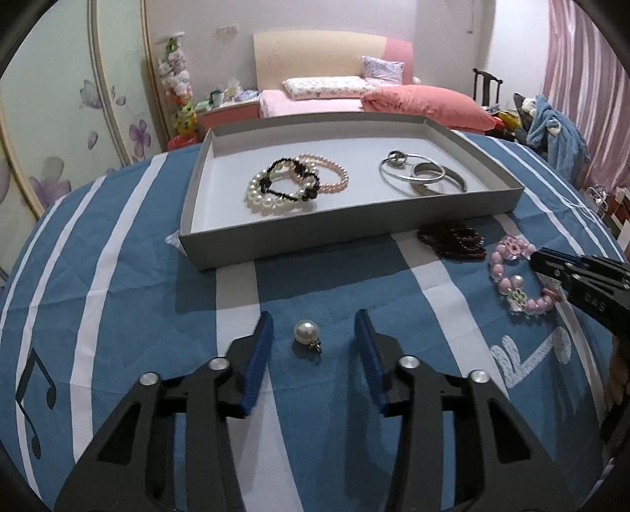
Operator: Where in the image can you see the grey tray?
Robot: column 346, row 232
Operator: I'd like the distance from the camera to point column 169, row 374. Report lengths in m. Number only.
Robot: 0.108
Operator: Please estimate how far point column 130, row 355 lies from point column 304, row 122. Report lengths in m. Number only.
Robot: 0.311
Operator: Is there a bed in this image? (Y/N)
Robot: Y
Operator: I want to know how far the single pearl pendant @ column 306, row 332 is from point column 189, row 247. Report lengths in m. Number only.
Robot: 0.087
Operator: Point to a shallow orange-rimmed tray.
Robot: not in this picture
